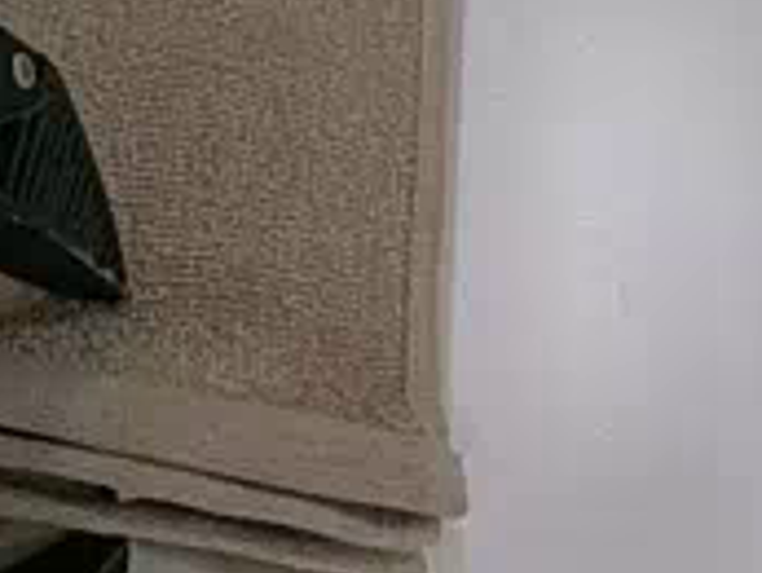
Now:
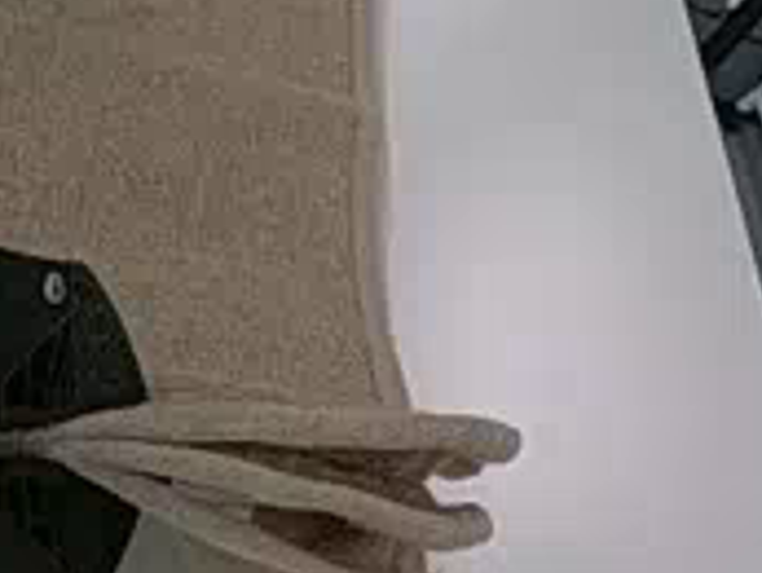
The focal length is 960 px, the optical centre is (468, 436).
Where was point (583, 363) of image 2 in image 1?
[689, 225]
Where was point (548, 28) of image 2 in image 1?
out of view
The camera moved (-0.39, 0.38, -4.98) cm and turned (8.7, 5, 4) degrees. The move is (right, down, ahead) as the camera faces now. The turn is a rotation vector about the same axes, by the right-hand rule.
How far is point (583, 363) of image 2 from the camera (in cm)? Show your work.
Match in image 1: (689, 225)
Lens distortion: small
Without the rotation = (689, 225) rotated by (-8.7, -5, -4) degrees = (589, 365)
Parallax in x = 589 − 583 = 6 px, too small to triangulate
Depth ≈ 35.7 cm
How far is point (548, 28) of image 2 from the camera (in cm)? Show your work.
Match in image 1: out of view, so can't triangulate
Depth ≈ 44.8 cm
